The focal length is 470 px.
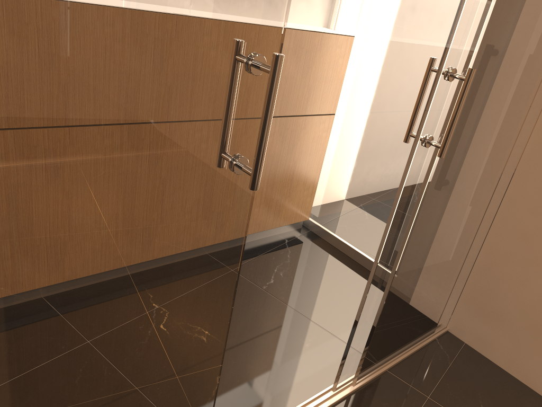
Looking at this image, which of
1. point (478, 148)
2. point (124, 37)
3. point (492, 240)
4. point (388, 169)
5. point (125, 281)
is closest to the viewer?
point (124, 37)

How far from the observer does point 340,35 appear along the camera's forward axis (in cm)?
293

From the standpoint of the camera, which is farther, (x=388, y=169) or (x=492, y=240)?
(x=388, y=169)

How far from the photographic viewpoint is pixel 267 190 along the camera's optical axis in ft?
10.2

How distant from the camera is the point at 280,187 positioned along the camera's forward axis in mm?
3194

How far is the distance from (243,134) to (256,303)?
1.75 m

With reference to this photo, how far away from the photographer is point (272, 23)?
1.03 meters

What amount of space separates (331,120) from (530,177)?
1.32 m

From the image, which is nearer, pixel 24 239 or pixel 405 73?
pixel 24 239

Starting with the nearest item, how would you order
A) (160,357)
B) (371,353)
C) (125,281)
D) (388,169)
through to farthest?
(125,281) < (160,357) < (371,353) < (388,169)

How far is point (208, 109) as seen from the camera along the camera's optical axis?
1.02 metres

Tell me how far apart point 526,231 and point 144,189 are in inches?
82.9

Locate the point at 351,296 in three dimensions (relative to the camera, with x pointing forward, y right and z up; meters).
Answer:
(2.95, 0.51, -0.58)

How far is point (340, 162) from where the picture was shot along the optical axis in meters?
3.33

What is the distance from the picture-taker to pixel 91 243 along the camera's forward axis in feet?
3.21

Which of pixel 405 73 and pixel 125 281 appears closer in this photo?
pixel 125 281

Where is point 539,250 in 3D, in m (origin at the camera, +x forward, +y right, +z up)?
(2.36, 1.35, -0.24)

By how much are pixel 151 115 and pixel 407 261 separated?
1407 mm

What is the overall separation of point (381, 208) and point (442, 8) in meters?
1.25

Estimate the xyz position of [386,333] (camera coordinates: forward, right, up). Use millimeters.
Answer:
(2208, 542, -609)

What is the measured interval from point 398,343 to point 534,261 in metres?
0.81

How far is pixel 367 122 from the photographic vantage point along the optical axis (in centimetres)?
310

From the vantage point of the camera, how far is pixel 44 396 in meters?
1.08
